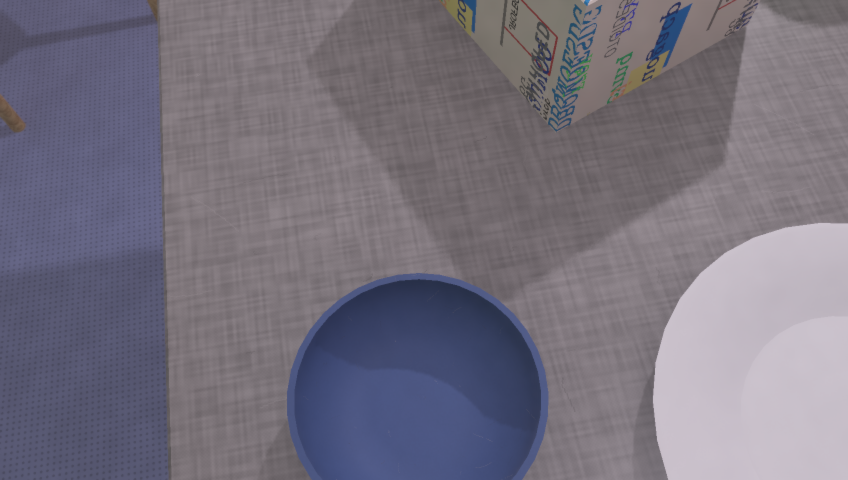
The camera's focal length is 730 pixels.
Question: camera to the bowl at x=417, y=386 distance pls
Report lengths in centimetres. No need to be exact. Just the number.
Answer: 33

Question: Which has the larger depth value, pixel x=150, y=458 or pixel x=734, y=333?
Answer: pixel x=150, y=458

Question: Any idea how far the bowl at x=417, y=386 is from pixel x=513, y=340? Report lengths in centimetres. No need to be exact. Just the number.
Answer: 5

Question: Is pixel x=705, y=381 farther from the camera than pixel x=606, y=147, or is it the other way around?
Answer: pixel x=606, y=147

